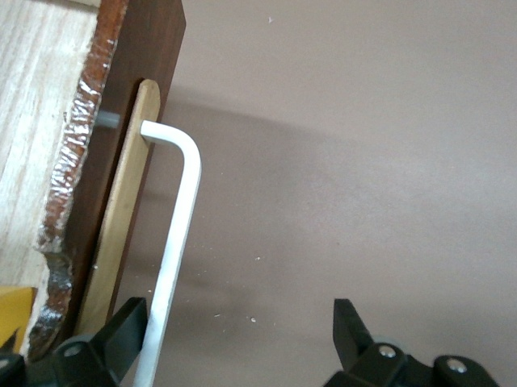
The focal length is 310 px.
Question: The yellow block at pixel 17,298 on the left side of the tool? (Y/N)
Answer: Y.

